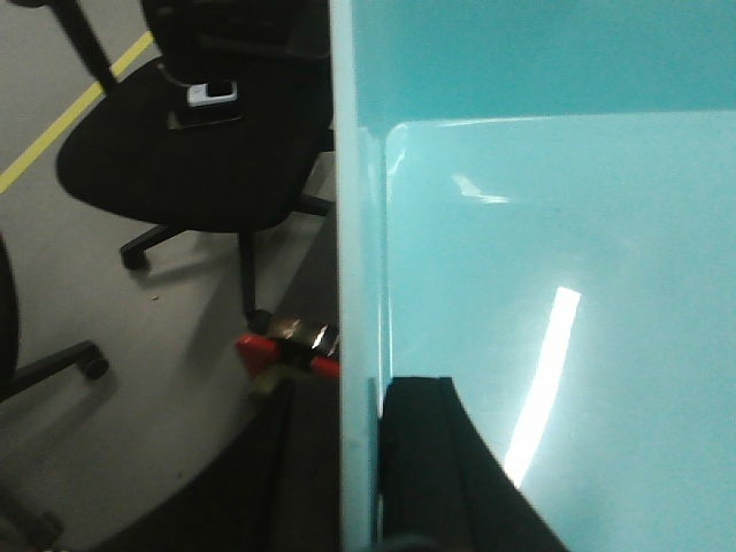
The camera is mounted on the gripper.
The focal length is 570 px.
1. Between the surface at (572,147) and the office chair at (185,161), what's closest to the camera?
surface at (572,147)
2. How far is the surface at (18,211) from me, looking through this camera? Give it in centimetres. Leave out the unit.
173.6
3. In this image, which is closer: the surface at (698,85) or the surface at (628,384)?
surface at (628,384)
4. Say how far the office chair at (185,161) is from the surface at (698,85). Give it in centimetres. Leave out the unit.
98.1
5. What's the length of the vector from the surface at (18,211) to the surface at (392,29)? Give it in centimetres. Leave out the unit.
185.6
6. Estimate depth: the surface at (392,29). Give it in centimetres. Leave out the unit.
19.6
